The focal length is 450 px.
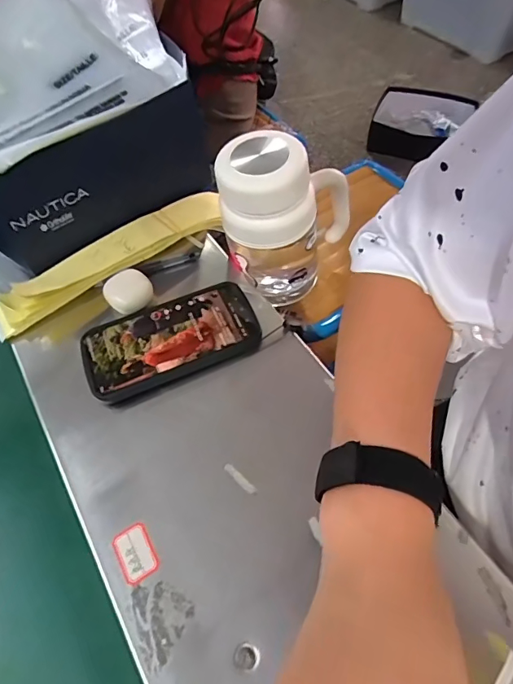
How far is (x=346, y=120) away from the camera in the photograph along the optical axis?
65.09 inches

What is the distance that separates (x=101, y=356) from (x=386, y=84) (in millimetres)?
1738

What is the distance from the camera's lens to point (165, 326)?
0.445m

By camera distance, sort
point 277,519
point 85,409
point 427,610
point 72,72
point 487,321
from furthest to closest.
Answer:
1. point 72,72
2. point 85,409
3. point 277,519
4. point 487,321
5. point 427,610

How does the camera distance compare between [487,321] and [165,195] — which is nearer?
[487,321]

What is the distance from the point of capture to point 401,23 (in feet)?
5.646

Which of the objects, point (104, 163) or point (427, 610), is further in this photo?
point (104, 163)

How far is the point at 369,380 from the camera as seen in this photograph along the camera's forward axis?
30.2 centimetres

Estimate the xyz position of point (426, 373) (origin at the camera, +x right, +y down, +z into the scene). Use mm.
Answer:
(110, 19, 296)

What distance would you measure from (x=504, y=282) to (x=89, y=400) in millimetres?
349

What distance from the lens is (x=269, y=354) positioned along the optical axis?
16.96 inches

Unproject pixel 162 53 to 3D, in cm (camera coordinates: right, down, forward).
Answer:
(-11.7, -35.9, 53.9)

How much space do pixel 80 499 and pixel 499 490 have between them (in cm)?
34.2

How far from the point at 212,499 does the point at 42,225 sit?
317 millimetres

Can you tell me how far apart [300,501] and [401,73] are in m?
1.810

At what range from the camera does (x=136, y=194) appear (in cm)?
50.7

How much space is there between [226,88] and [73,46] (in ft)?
1.046

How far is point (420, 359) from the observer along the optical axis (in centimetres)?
29.9

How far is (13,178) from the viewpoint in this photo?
1.355ft

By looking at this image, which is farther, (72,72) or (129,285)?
(72,72)

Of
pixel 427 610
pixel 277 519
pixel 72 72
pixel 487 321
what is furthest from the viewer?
pixel 72 72

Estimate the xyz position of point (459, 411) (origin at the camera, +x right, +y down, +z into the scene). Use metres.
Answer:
(0.194, 0.065, 0.440)

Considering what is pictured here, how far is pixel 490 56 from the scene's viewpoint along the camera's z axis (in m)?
1.823
